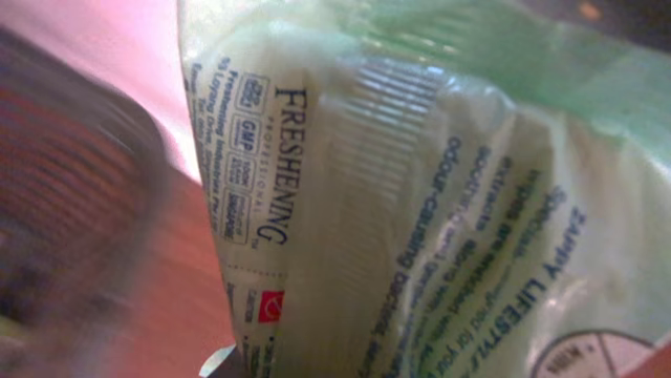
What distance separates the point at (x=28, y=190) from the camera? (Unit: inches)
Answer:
Approximately 13.0 in.
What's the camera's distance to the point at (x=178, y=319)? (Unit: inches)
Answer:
Looks like 18.9 in.
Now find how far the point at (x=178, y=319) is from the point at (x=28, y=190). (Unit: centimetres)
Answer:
It's about 25.0 cm.
